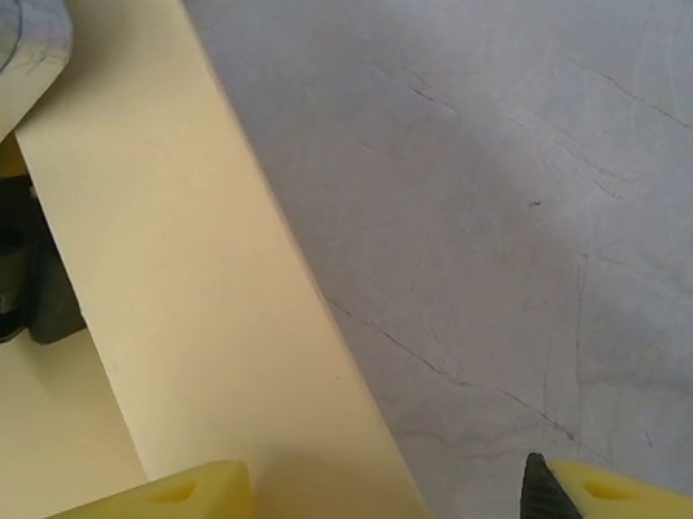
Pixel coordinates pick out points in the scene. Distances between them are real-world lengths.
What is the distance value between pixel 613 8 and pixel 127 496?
225mm

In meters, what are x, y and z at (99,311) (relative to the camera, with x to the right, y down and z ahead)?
(-0.043, 0.009, 0.109)

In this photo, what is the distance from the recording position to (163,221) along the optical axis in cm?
11.1

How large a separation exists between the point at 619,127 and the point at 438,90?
65mm

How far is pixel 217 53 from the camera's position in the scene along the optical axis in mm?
235

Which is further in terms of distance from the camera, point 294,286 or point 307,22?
point 307,22

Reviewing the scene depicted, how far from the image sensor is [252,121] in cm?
22.5

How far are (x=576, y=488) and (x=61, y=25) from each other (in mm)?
109

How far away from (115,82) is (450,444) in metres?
0.14

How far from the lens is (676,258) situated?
0.628ft

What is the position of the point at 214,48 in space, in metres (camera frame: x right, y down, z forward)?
(-0.050, -0.081, 0.235)

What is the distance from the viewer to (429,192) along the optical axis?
0.21 metres

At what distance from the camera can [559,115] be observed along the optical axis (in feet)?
0.69

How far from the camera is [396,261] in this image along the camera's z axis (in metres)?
0.20

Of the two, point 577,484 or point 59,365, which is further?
point 59,365

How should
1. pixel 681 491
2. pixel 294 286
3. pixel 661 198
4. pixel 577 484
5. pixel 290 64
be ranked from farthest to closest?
1. pixel 290 64
2. pixel 661 198
3. pixel 681 491
4. pixel 294 286
5. pixel 577 484

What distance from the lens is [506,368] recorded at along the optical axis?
189 mm

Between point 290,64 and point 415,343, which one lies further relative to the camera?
point 290,64

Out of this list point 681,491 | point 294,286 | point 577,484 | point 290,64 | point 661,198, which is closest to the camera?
point 577,484

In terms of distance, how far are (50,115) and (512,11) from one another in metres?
0.17

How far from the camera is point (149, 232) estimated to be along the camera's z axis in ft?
0.36

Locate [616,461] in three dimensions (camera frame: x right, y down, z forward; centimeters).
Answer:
(8.2, 6.1, 17.8)

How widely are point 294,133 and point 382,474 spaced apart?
0.15 m
